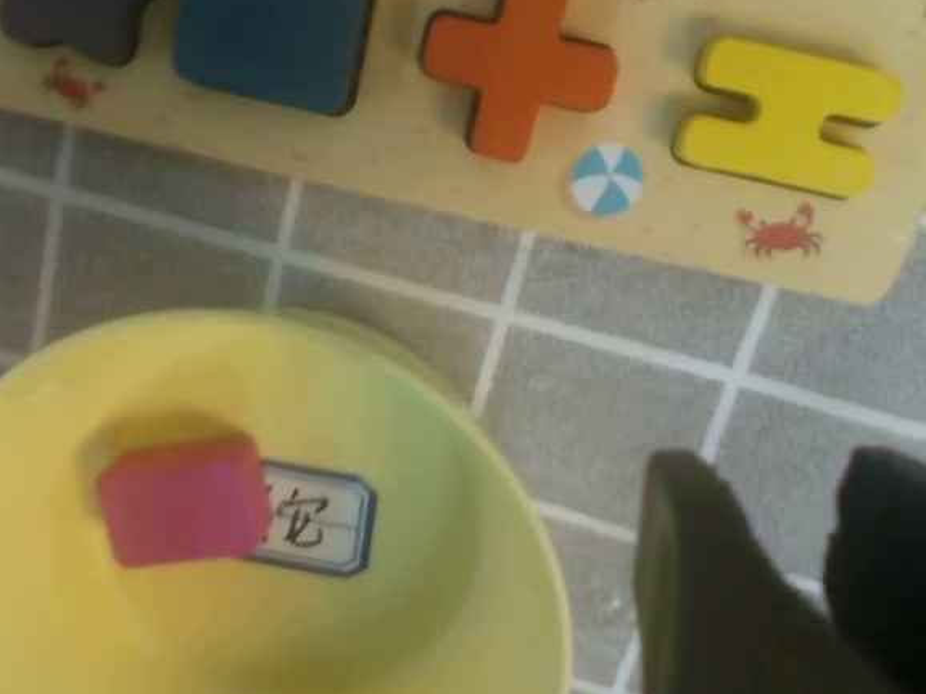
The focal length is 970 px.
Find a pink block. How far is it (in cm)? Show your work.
Position in the image: (179, 503)
Endpoints: (105, 515), (266, 492)
Span in the image = sqrt((266 - 105)^2 + (515 - 492)^2) = 163 px
True span ≈ 3.4 cm
Depth = focal length * true span / span in the image = 970 * 3.4 / 163 = 20.2 cm
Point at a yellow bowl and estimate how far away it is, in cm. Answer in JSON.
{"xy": [29, 617], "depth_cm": 20.5}
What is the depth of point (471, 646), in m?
0.207
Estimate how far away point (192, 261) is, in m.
0.205
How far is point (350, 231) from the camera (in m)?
0.199
